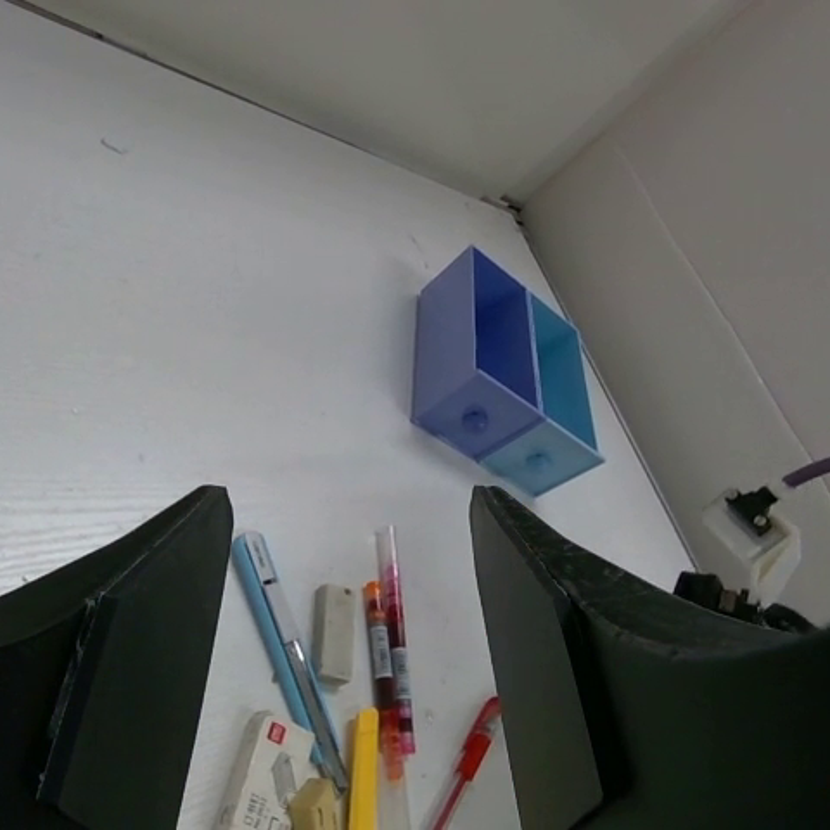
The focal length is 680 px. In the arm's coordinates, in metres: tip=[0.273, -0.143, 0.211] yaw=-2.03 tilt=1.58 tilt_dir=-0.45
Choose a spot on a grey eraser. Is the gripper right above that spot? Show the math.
Grey eraser: pixel (332, 609)
Going straight down, the gripper lands at: (51, 718)
Error right in the image ≈ 0.130 m
Error up in the image ≈ 0.082 m
Image right, in the arm's axes = (cos(yaw), sin(yaw)) = (cos(-2.03), sin(-2.03)) = (-0.443, -0.896)
Image up, in the arm's axes = (-sin(yaw), cos(yaw)) = (0.896, -0.443)
Move = error right × image right + error up × image up = 0.130 × (-0.443, -0.896) + 0.082 × (0.896, -0.443) = (0.016, -0.153) m
New position = tip + move = (0.273, -0.143) + (0.016, -0.153) = (0.289, -0.296) m
Length of the move = √(0.016² + (-0.153)²) = 0.154 m
Lined up (within 0.02 m)? 0.154 ≥ 0.02, so no
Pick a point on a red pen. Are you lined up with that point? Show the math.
Red pen: pixel (486, 725)
Going straight down, the gripper lands at: (51, 718)
Error right in the image ≈ 0.256 m
Error up in the image ≈ 0.044 m
Image right, in the arm's axes = (cos(yaw), sin(yaw)) = (cos(-2.03), sin(-2.03)) = (-0.443, -0.896)
Image up, in the arm's axes = (-sin(yaw), cos(yaw)) = (0.896, -0.443)
Move = error right × image right + error up × image up = 0.256 × (-0.443, -0.896) + 0.044 × (0.896, -0.443) = (-0.074, -0.249) m
New position = tip + move = (0.273, -0.143) + (-0.074, -0.249) = (0.199, -0.392) m
Length of the move = √((-0.074)² + (-0.249)²) = 0.260 m
Lined up (within 0.02 m)? 0.260 ≥ 0.02, so no
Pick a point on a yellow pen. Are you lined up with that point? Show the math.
Yellow pen: pixel (363, 770)
Going straight down, the gripper lands at: (51, 718)
Error right in the image ≈ 0.157 m
Error up in the image ≈ 0.003 m
Image right, in the arm's axes = (cos(yaw), sin(yaw)) = (cos(-2.03), sin(-2.03)) = (-0.443, -0.896)
Image up, in the arm's axes = (-sin(yaw), cos(yaw)) = (0.896, -0.443)
Move = error right × image right + error up × image up = 0.157 × (-0.443, -0.896) + 0.003 × (0.896, -0.443) = (-0.067, -0.142) m
New position = tip + move = (0.273, -0.143) + (-0.067, -0.142) = (0.206, -0.285) m
Length of the move = √((-0.067)² + (-0.142)²) = 0.157 m
Lined up (within 0.02 m)? 0.157 ≥ 0.02, so no
